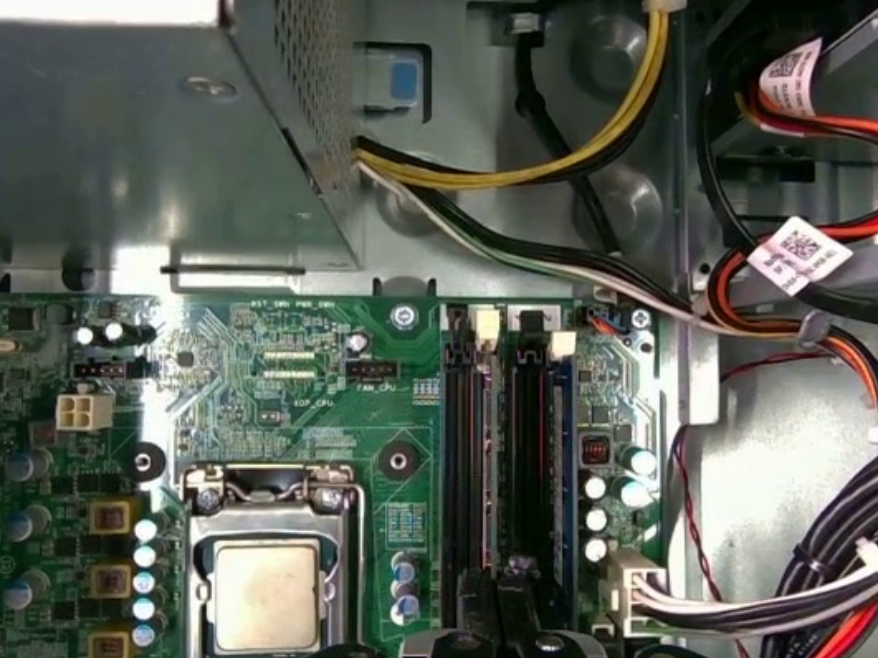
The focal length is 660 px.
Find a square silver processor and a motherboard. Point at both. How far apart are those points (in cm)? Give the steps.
Square silver processor: at (267, 579), depth ≈ 18.8 cm
Motherboard: at (189, 493), depth ≈ 19.0 cm
Offset across the image ≈ 3.4 cm
Depth offset = 19.0 - 18.8 = 0.2 cm
Distance = √(offset across the image² + depth offset²) = √(3.4² + 0.2²) = 3.4 cm
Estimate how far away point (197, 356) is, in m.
0.20
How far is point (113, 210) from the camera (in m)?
0.13
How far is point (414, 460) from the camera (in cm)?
19.8
